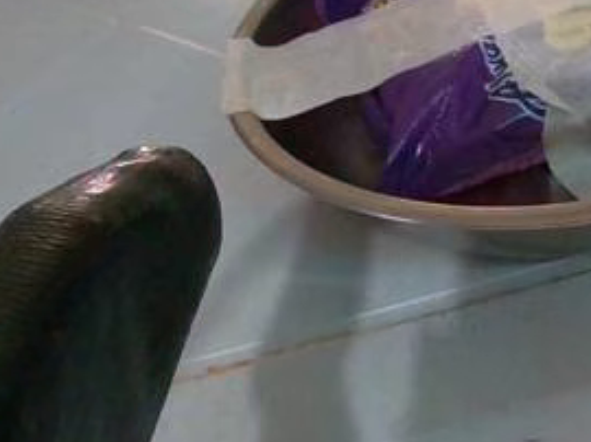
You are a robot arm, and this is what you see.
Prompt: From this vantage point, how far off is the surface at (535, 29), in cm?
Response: 18.6cm

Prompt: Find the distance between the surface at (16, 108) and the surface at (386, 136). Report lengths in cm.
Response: 17.3cm

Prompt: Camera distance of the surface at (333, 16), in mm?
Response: 229mm

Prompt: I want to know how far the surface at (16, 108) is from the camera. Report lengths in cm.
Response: 32.1cm

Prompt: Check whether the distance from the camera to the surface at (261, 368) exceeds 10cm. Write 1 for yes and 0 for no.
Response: 1

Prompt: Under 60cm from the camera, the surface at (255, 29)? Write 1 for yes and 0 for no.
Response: 1

